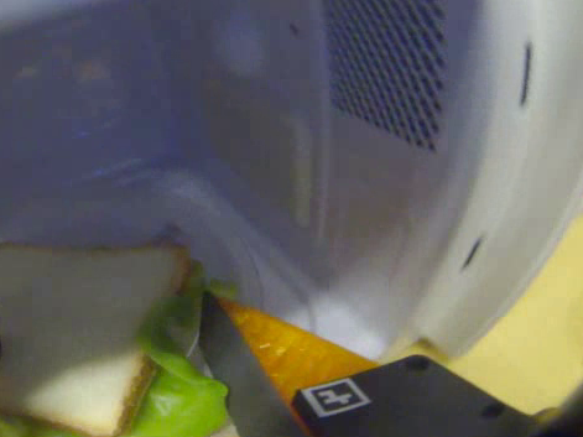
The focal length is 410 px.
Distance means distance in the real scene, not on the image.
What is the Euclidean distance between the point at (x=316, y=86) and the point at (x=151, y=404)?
Measured in 3D, the distance from the point at (x=316, y=86) to the point at (x=151, y=404) is 14.8cm.
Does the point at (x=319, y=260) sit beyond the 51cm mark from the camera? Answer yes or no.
no
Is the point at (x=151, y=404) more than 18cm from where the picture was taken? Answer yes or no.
no
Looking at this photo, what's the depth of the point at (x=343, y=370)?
Seen from the camera, the point at (x=343, y=370) lies at a depth of 10.0cm.
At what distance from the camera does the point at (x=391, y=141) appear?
From the viewpoint of this photo, the point at (x=391, y=141) is 14.9cm away.
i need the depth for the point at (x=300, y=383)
The estimated depth of the point at (x=300, y=383) from the camera is 9.2cm.
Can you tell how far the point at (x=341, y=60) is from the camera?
The picture puts the point at (x=341, y=60) at a depth of 14.5cm.
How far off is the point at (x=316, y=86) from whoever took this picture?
In this image, the depth of the point at (x=316, y=86) is roughly 16.3cm.
